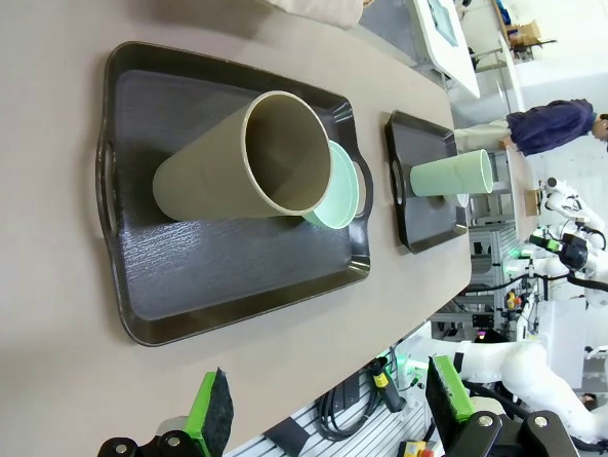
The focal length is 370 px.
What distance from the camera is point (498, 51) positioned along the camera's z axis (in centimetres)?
322.8

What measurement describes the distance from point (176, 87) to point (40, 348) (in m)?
0.29

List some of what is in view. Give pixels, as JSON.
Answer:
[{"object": "tan cup", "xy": [248, 158]}]

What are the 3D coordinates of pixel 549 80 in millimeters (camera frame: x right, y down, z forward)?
(2499, -1541, 3027)

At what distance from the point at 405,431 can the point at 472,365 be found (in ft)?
1.04

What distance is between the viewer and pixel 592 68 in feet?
8.78

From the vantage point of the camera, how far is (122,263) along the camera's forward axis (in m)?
0.31

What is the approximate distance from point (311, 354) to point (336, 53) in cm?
49.3

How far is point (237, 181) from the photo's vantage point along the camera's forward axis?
0.23m

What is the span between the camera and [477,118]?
3.71 metres

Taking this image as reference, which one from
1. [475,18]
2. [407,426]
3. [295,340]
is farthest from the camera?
[475,18]

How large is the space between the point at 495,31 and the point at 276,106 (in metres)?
4.44

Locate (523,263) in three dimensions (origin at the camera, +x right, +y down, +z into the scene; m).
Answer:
(1.504, 0.230, 2.243)

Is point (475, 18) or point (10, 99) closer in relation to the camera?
point (10, 99)

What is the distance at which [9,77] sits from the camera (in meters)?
0.23

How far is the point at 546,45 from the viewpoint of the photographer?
11.691 feet

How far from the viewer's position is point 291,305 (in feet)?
1.56

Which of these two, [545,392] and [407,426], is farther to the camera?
[407,426]
